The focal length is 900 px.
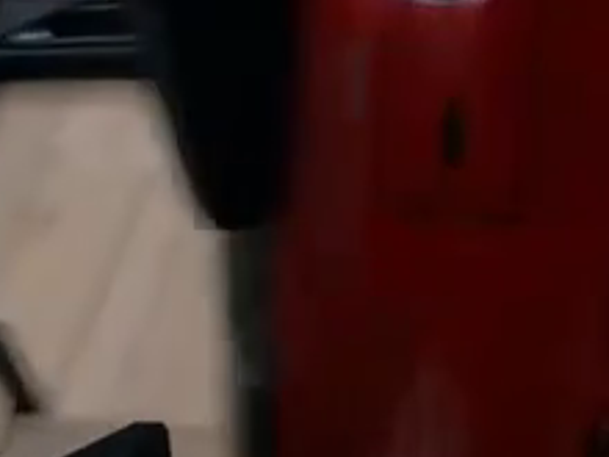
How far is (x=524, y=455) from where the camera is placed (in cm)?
8.6

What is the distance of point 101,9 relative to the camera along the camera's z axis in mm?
649

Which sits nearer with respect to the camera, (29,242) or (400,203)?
(400,203)

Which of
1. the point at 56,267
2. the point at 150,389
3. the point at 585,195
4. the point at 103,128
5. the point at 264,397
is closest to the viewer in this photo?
the point at 585,195

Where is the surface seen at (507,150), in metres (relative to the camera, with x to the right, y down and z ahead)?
(0.017, -0.006, 0.075)

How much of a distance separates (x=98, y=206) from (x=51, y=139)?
0.08 meters

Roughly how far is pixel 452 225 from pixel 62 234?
1.483ft

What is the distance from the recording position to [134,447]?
97 millimetres

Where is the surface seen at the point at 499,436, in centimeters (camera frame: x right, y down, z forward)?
(1.9, 2.1, 8.6)

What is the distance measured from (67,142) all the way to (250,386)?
1.622 feet

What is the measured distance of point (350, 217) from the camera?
0.270 ft

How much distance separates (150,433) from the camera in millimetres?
102

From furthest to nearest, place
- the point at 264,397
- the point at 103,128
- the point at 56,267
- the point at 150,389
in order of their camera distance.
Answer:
the point at 103,128 > the point at 56,267 > the point at 150,389 > the point at 264,397

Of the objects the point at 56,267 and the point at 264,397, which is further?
the point at 56,267

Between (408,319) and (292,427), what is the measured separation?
0.072 ft

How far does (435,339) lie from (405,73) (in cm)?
2.5

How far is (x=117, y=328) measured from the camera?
44.9 centimetres

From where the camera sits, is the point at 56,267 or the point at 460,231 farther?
the point at 56,267

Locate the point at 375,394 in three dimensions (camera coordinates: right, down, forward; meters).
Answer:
(0.007, 0.017, 0.089)

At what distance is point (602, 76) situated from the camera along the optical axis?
71mm

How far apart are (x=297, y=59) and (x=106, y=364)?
1.230ft

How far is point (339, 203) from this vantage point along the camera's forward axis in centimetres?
8.2

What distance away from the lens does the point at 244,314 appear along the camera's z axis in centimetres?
9.8
